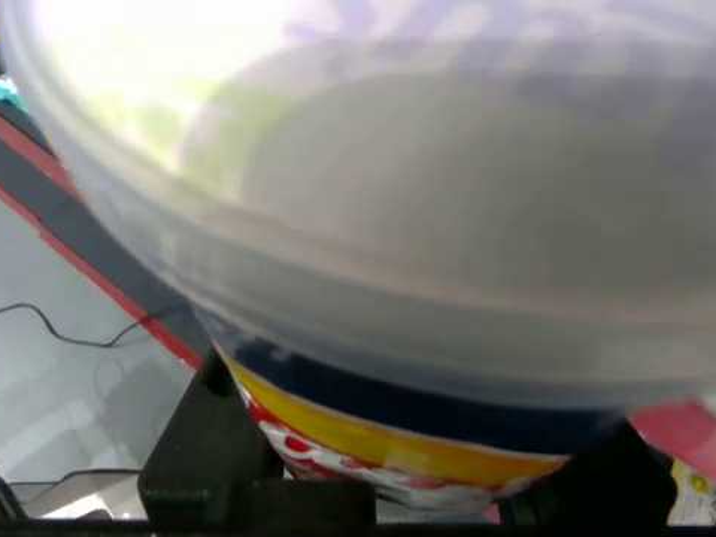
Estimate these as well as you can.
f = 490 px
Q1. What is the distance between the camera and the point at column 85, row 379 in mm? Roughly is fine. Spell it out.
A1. one thousand two hundred twenty-two millimetres

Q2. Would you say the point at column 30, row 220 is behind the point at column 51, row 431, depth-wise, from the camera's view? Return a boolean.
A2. true

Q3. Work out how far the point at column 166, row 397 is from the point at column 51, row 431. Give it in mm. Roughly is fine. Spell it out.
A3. two hundred eighty-nine millimetres

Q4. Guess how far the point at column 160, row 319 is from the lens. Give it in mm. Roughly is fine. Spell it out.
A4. one thousand one hundred eighty-five millimetres

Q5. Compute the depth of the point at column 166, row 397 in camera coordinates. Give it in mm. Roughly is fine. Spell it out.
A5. one thousand one hundred ninety-two millimetres

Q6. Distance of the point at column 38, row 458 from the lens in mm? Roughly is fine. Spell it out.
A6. one thousand one hundred thirty-five millimetres

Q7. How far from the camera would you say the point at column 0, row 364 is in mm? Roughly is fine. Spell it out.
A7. one thousand two hundred thirty-four millimetres

